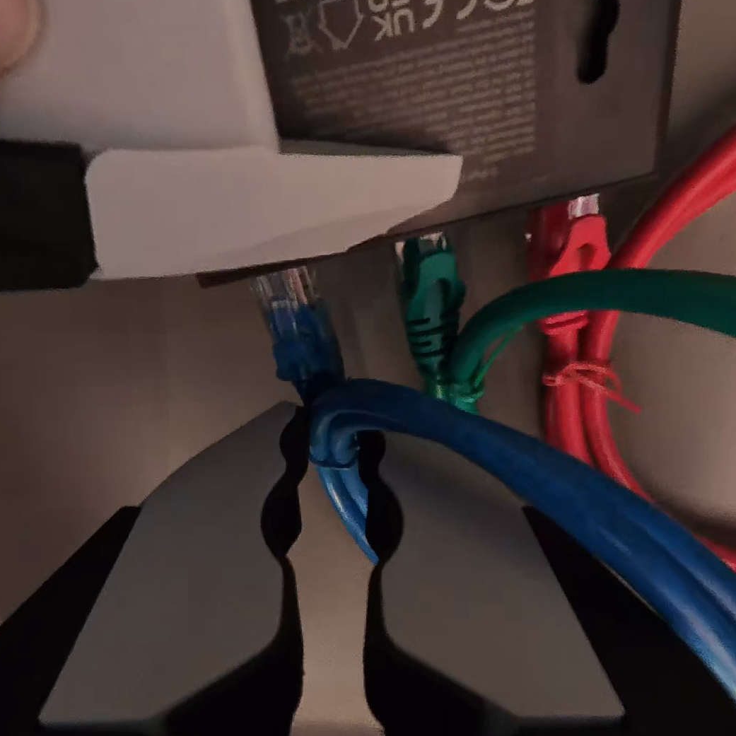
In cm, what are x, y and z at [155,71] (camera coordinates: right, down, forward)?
(-2.5, -3.4, 7.2)

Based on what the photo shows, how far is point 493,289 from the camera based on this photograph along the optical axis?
0.473ft

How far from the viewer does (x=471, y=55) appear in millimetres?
93

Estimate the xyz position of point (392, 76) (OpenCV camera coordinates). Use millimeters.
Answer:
(3, -42, 92)

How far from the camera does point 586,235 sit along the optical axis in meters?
0.113

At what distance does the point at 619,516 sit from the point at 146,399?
14.8 cm

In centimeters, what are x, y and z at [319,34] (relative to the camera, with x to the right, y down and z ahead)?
(-0.7, -4.6, 8.8)

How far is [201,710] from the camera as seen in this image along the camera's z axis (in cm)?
6.0

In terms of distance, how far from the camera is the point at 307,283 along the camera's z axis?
0.115 metres

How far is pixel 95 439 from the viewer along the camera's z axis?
0.629 ft

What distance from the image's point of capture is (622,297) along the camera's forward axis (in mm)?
90

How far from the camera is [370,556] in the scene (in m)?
0.142

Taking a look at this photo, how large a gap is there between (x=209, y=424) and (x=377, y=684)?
123mm

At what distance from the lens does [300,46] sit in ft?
0.291
